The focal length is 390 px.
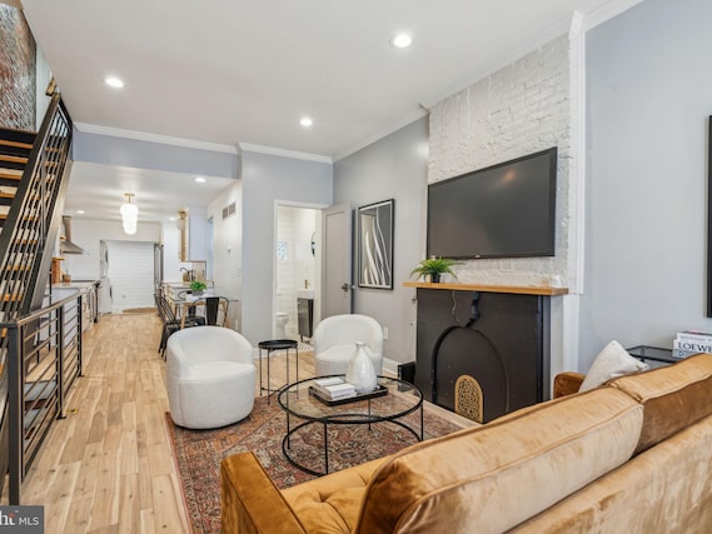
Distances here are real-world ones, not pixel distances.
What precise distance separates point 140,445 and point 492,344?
2.59m

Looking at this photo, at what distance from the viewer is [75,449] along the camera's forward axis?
101 inches

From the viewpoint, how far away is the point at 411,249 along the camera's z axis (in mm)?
4239

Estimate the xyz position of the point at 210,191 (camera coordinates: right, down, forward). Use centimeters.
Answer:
(-242, -125, 646)

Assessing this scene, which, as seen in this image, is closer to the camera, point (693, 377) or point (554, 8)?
point (693, 377)

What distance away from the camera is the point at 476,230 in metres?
3.28

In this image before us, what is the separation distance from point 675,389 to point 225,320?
17.9ft

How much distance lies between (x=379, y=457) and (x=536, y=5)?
10.0ft

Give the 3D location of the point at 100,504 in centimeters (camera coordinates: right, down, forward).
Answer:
(-130, 122, 198)

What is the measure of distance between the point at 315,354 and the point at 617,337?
2353mm

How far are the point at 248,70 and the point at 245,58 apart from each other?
0.68 ft

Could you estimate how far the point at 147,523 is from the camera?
72.5 inches

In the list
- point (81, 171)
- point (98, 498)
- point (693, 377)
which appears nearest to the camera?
point (693, 377)

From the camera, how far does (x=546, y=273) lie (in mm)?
2751

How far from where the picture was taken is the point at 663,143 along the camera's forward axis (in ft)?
7.36

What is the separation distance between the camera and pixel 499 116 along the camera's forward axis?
3.13 m

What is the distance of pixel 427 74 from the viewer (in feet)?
11.0

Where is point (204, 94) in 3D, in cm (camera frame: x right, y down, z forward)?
(-147, -168, 376)

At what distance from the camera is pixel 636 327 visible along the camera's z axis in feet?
7.73

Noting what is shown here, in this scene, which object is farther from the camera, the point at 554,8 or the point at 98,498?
the point at 554,8

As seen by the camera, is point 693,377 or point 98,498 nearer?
point 693,377

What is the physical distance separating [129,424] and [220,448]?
0.94 meters

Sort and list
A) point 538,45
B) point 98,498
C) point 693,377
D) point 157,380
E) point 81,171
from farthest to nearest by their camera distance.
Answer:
point 81,171 > point 157,380 > point 538,45 > point 98,498 > point 693,377
